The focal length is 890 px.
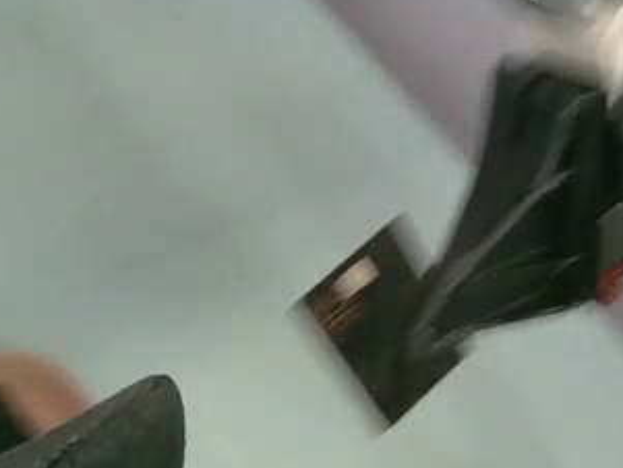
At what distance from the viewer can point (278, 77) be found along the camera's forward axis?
839 millimetres

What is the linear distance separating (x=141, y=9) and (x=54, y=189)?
239 mm

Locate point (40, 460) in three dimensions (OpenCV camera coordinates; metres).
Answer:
(-0.031, 0.027, 0.109)

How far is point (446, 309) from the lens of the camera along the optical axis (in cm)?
36.8

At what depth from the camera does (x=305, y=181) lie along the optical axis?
2.500 ft

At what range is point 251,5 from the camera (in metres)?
0.896

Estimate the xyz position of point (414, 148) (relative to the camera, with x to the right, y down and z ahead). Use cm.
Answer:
(10.2, -8.2, 85.5)

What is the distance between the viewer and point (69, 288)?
23.84 inches

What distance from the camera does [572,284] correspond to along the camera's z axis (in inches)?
14.99

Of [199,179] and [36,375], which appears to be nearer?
[36,375]

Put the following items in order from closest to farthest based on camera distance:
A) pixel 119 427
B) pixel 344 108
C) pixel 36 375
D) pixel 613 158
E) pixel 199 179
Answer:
pixel 119 427 < pixel 613 158 < pixel 36 375 < pixel 199 179 < pixel 344 108

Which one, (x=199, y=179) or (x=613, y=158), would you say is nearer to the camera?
(x=613, y=158)

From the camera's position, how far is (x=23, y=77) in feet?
2.347

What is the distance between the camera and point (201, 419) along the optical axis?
57.6 centimetres

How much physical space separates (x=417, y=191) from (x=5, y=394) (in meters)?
0.414

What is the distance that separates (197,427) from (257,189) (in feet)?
0.745

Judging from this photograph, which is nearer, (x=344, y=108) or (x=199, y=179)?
(x=199, y=179)

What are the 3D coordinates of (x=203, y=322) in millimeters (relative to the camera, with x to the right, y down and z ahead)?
(-71, 61, 626)

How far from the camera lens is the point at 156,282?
634 millimetres

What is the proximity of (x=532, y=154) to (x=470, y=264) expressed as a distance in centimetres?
5.2

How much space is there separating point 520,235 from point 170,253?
1.117 feet

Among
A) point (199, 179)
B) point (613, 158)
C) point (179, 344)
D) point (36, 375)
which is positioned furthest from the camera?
point (199, 179)

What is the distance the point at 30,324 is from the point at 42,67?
240 mm
